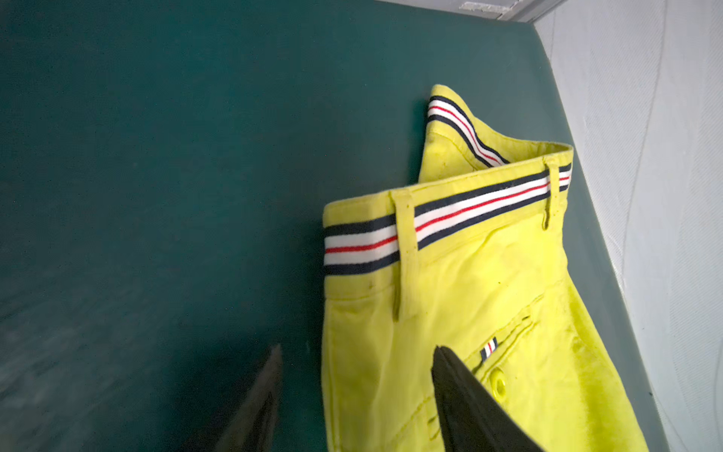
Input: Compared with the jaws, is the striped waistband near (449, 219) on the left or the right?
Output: right
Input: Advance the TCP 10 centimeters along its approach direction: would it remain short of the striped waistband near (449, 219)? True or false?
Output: false
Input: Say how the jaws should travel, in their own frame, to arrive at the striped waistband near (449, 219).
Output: right by 4.6 centimeters, up by 3.1 centimeters, forward by 5.2 centimeters
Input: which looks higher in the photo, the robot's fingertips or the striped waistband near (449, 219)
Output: the striped waistband near (449, 219)
